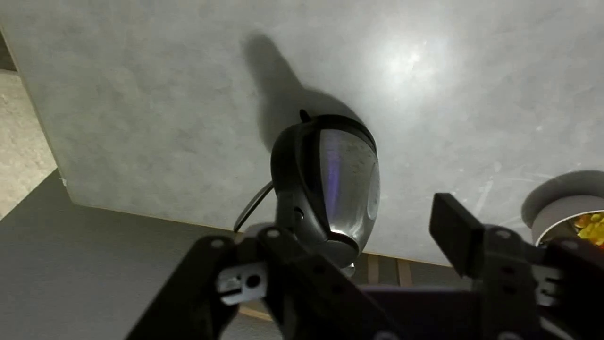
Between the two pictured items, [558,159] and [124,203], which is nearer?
[558,159]

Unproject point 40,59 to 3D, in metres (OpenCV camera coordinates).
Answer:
(-0.426, -0.182, 0.564)

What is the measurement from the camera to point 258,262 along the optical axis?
0.378 feet

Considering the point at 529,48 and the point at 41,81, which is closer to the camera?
the point at 529,48

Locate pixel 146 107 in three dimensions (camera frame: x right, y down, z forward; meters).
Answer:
(-0.268, -0.111, 0.595)

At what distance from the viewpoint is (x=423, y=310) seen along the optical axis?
8.8 cm

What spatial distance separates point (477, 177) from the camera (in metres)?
0.609

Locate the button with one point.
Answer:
[298,215]

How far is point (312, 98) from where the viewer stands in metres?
0.550

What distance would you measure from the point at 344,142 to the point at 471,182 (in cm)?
27.0

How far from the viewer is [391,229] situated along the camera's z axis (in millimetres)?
713

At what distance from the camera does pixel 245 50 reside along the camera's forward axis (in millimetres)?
513

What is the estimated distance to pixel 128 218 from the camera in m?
0.833

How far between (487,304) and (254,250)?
0.235ft

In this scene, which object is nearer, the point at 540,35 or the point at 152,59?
the point at 540,35

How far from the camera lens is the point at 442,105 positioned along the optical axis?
53.2 centimetres

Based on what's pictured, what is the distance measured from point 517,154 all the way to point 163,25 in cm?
58.8

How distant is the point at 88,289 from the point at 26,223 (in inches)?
9.84
